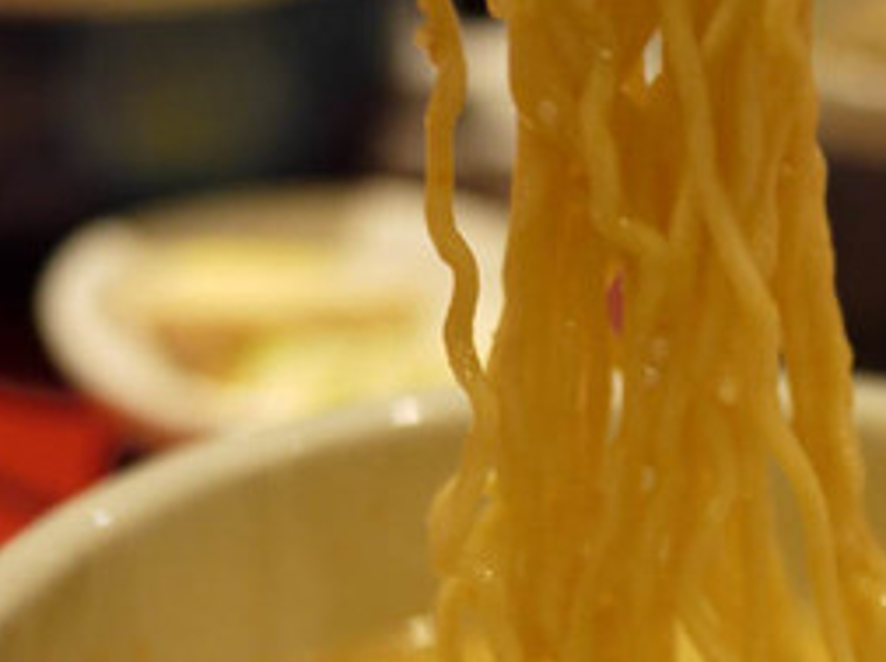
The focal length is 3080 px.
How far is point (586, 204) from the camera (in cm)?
61.1
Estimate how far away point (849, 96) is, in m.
0.855
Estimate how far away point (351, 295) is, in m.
0.908
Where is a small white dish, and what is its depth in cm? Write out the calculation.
Pixel: (257, 306)
Edges: (43, 338), (499, 267)
Apparent size = √((499 - 43)² + (338 - 267)²) = 461 px
Physical size ≈ 13.3 cm
Distance = focal length × physical size / apparent size = 3080 × 13.3 / 461 = 88.9 cm
